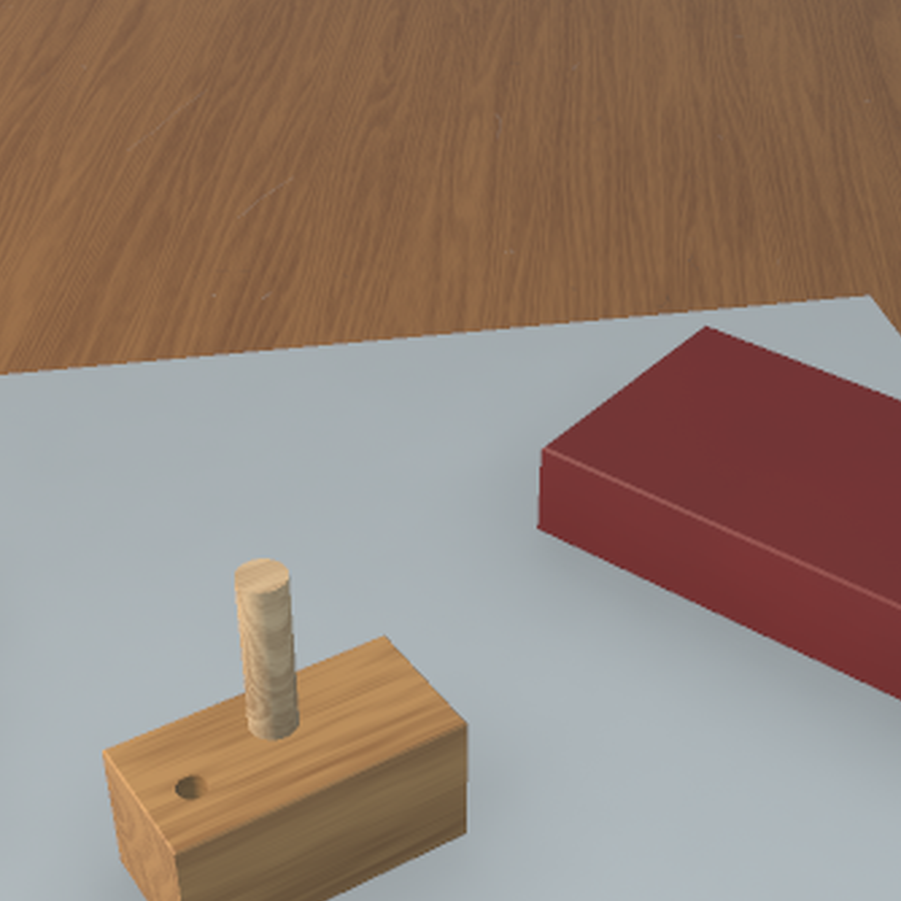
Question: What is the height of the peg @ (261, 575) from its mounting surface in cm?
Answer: approx. 4.0cm

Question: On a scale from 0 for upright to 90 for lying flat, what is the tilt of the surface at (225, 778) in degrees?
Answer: approx. 90°

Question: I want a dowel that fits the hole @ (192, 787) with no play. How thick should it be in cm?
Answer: approx. 0.7cm

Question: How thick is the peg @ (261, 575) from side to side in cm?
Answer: approx. 1.1cm

